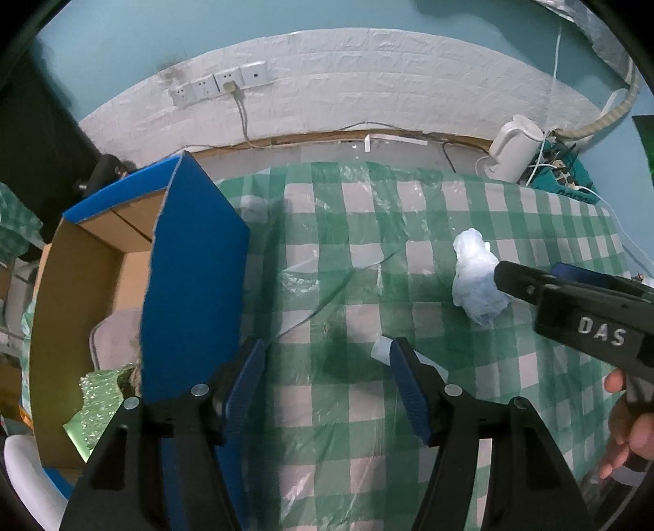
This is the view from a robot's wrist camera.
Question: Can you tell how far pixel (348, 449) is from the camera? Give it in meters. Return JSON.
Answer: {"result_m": 0.167}

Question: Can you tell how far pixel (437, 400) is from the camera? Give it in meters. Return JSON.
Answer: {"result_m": 0.069}

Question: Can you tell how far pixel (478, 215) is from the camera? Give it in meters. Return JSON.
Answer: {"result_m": 0.239}

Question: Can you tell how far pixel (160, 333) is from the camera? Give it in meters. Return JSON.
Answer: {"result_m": 0.102}

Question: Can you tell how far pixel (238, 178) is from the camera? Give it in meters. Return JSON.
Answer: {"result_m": 0.264}

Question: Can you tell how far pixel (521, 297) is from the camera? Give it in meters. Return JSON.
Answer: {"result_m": 0.108}

